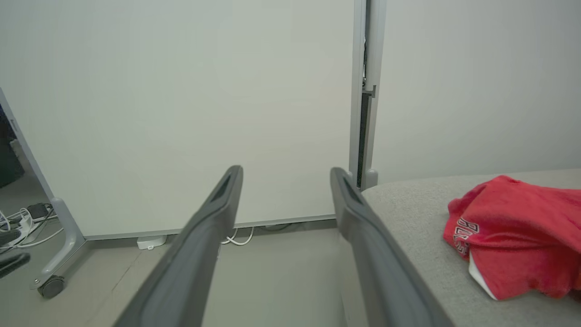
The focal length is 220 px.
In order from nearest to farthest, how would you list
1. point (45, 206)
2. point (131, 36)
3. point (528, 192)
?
point (528, 192) → point (131, 36) → point (45, 206)

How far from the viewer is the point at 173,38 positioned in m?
0.541

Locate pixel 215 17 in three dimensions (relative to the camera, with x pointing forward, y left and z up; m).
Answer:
(0.528, 0.176, 0.347)

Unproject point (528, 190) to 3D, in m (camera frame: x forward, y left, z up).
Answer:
(0.212, -0.245, -0.030)

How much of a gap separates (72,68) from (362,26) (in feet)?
2.487

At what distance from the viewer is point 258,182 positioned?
0.718m

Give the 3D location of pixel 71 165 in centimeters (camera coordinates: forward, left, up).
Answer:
(66.0, 67.0, -1.1)

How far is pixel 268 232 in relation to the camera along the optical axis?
84.8 centimetres

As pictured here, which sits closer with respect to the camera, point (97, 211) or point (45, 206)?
point (97, 211)

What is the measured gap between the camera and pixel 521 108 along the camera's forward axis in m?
0.630

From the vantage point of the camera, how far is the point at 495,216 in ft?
0.702

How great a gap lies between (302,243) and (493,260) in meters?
0.626

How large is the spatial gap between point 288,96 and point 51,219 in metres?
1.311

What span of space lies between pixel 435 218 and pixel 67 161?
95.9 centimetres

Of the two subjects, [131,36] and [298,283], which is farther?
[298,283]

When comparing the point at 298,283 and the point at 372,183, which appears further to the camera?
the point at 372,183

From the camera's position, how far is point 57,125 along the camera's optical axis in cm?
60.9

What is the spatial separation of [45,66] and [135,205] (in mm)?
455

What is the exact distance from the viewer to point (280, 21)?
539 millimetres

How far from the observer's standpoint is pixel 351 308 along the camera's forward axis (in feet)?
1.214

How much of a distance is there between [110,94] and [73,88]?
0.100 m

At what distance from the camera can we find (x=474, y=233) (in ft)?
0.782

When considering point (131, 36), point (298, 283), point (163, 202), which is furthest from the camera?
point (163, 202)
